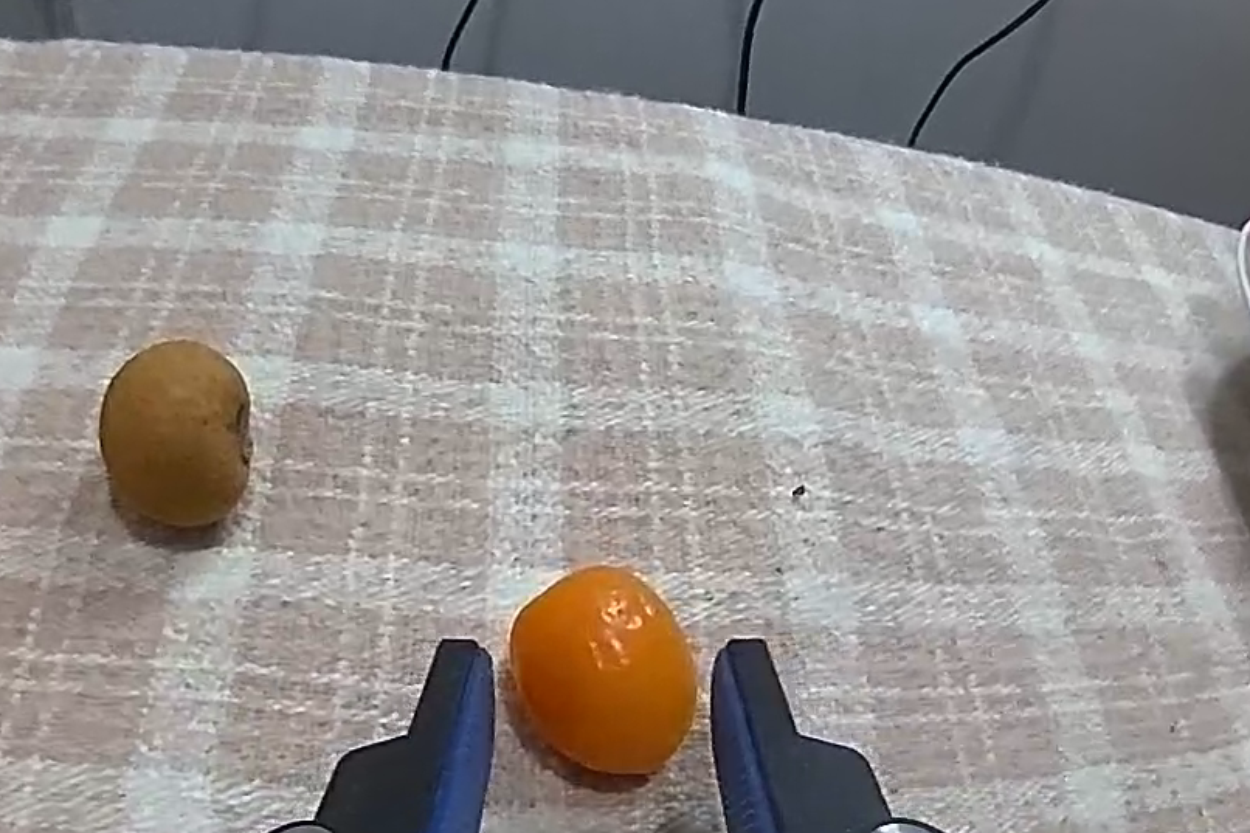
Question: To make the small orange fruit @ (600, 655) bump the kiwi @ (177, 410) by a sideways shove, should the shove go leftward or rightward, as the camera sees it?
[A] leftward
[B] rightward
Answer: A

Question: If the image were rotated 180 degrees, which side of the kiwi would the small orange fruit @ (600, 655) be on, right or left?
[A] right
[B] left
Answer: B

Question: For a loop over y counting down from height-1 in top-left-origin pixel coordinates, which is reached first, the small orange fruit @ (600, 655) or the kiwi?
[A] the small orange fruit
[B] the kiwi
Answer: A

